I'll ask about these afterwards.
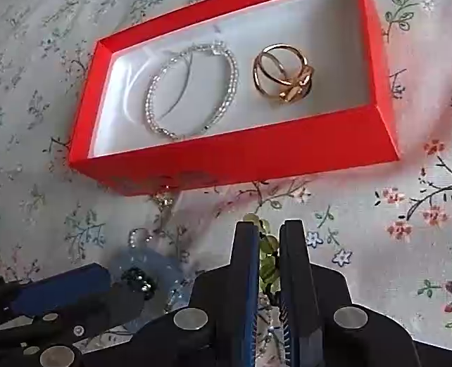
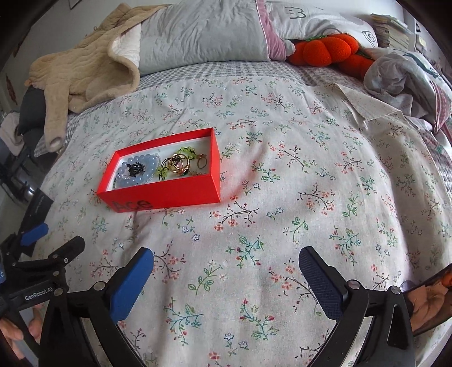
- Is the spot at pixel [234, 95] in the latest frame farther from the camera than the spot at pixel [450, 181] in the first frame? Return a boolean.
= true
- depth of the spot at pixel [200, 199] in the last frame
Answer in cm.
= 22.4
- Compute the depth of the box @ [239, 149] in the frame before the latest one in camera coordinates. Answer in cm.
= 20.4
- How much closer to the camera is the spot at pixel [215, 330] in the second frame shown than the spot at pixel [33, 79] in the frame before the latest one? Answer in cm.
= 25.9
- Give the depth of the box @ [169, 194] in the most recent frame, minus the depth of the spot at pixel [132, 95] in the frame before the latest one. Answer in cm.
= -6.0
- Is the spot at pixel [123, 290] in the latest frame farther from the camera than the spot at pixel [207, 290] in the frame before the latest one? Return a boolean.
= false
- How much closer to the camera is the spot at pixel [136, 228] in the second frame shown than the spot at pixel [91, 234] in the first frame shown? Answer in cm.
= 7.1
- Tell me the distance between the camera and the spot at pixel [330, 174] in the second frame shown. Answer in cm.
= 23.6
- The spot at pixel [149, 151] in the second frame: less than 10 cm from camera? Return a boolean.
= false
